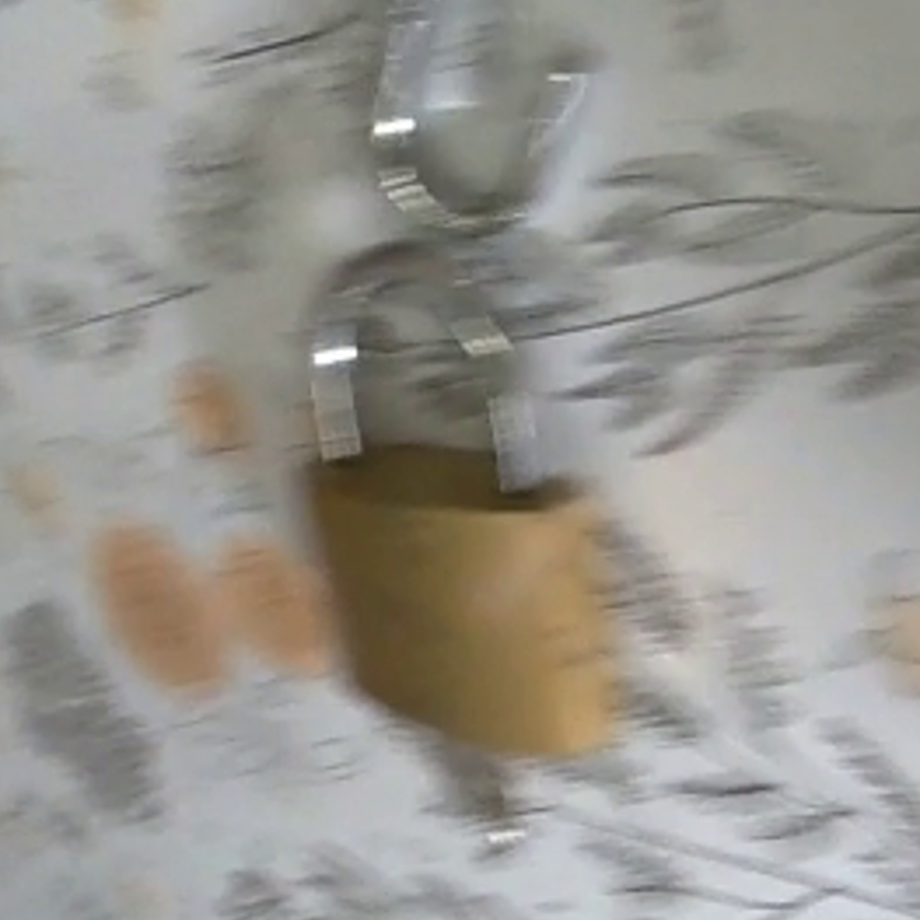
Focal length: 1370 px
Operator: Before I go further, how long is the padlock?
A: 7.4 cm
B: 15.2 cm
Robot: A
